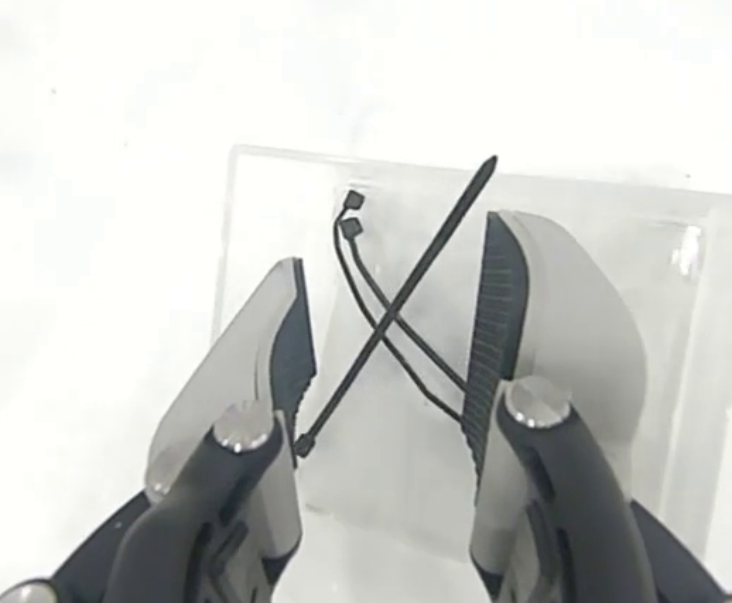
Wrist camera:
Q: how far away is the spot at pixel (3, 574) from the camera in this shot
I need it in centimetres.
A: 21.7 cm
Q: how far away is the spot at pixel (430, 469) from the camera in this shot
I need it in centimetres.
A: 15.6 cm
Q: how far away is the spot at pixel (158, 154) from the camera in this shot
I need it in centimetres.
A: 18.0 cm
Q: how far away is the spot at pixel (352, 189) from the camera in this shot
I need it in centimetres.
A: 15.8 cm
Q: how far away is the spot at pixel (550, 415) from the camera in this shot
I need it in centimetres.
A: 8.5 cm
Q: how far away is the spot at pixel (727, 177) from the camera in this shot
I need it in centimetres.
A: 12.6 cm
